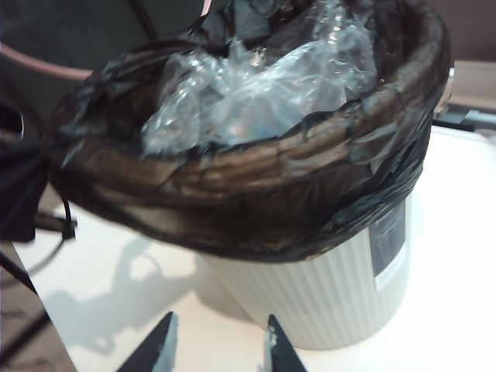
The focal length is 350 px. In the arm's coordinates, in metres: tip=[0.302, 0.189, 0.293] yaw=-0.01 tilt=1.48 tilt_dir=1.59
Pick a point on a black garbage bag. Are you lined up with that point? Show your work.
Black garbage bag: pixel (280, 199)
Spot straight below the gripper: below the picture
Gap right in the picture ≈ 0.011 m
Gap up in the picture ≈ 0.080 m
Picture right, in the arm's axes = (cos(yaw), sin(yaw)) = (cos(-0.01), sin(-0.01)) = (1.000, -0.010)
Picture up, in the arm's axes = (-sin(yaw), cos(yaw)) = (0.010, 1.000)
Move = gap right × picture right + gap up × picture up = 0.011 × (1.000, -0.010) + 0.080 × (0.010, 1.000) = (0.012, 0.080) m
Target = tip + move = (0.302, 0.189) + (0.012, 0.080) = (0.314, 0.269) m
Distance to move = √(0.012² + 0.080²) = 0.081 m
Lined up (within 0.02 m)? 0.081 ≥ 0.02, so no
